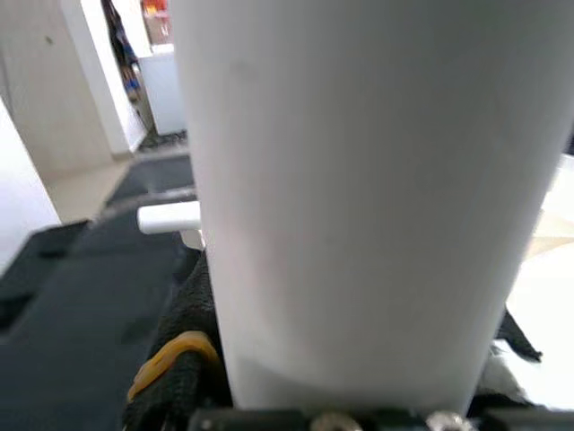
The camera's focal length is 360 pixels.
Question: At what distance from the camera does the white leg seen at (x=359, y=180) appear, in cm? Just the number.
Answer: 4.7

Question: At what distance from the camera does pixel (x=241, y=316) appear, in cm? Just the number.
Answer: 6.5

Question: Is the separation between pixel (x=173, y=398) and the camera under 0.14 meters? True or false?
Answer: True.

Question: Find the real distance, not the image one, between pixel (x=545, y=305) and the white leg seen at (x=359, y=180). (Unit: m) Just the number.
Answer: 0.363

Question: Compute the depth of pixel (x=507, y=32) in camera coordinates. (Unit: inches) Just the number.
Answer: 1.6

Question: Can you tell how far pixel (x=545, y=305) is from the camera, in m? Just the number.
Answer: 0.319

